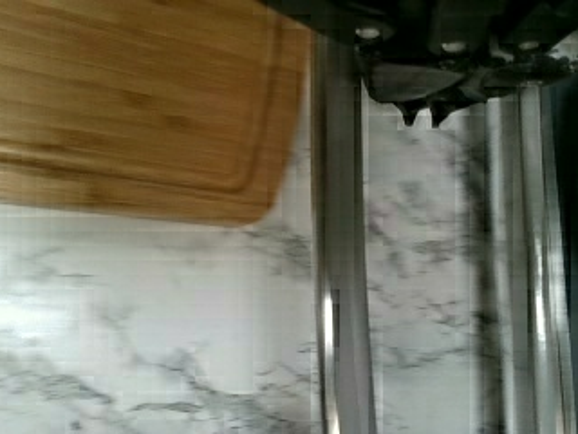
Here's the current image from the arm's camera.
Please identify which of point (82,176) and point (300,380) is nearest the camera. Point (82,176)
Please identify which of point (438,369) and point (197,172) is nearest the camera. Point (197,172)
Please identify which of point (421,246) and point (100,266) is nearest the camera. Point (100,266)
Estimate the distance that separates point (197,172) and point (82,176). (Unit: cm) 4.9 cm
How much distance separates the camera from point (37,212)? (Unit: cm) 25.5 cm
